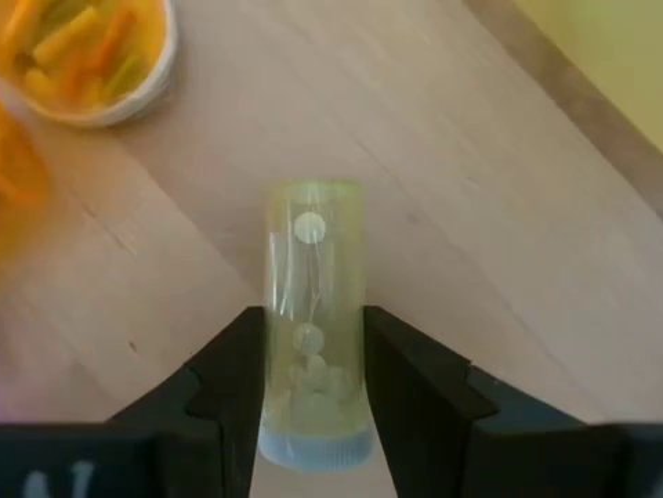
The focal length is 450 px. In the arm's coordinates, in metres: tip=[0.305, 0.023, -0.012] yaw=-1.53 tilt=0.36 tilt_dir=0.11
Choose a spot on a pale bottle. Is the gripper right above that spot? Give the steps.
Pale bottle: pixel (311, 318)
Spot straight below the gripper: (322, 326)
Gap right in the picture ≈ -0.003 m
Gap up in the picture ≈ 0.002 m
Picture right, in the arm's axes = (cos(yaw), sin(yaw)) = (cos(-1.53), sin(-1.53)) = (0.041, -0.999)
Picture up, in the arm's axes = (-sin(yaw), cos(yaw)) = (0.999, 0.041)
Move = gap right × picture right + gap up × picture up = -0.003 × (0.041, -0.999) + 0.002 × (0.999, 0.041) = (0.002, 0.003) m
New position = tip + move = (0.305, 0.023) + (0.002, 0.003) = (0.307, 0.026) m
Distance to move = √(0.002² + 0.003²) = 0.004 m
Lined up (within 0.02 m)? 0.004 < 0.02, so yes
